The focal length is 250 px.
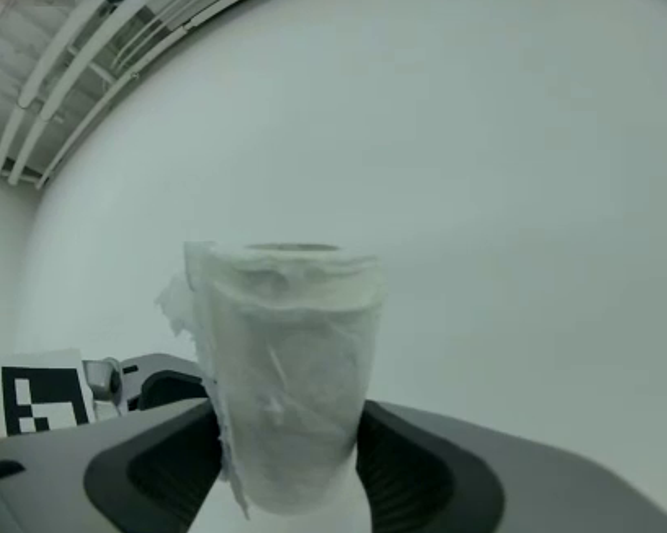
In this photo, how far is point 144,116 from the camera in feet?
2.41

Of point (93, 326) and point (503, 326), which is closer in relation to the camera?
point (503, 326)

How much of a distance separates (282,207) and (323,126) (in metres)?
0.17

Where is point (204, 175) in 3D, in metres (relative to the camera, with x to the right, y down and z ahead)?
(-0.272, -0.203, 0.473)

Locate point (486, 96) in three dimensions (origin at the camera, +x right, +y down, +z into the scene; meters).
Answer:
(0.255, -0.271, 0.336)

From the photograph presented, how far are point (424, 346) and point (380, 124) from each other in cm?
33.4

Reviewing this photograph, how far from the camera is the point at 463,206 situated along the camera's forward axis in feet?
0.98

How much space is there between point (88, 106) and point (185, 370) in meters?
2.28

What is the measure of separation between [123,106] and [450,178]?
1.57 metres

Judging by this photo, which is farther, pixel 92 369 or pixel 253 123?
pixel 253 123

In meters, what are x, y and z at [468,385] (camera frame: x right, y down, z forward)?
(0.148, 0.123, 0.238)

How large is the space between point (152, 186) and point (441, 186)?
0.66 m

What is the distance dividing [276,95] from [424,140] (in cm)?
35.4

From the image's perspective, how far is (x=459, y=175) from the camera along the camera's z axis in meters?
0.31

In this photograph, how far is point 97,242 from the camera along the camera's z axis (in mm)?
567

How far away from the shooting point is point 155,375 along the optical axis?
169 mm

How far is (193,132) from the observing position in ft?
1.80

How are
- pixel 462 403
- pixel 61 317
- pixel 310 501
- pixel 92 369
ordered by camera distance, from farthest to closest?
1. pixel 61 317
2. pixel 462 403
3. pixel 92 369
4. pixel 310 501

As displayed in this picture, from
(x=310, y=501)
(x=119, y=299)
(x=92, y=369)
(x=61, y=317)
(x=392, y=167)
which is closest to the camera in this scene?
(x=310, y=501)

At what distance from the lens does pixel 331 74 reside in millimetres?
456

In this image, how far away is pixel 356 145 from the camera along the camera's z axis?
1.230 feet

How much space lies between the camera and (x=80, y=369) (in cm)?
10.9
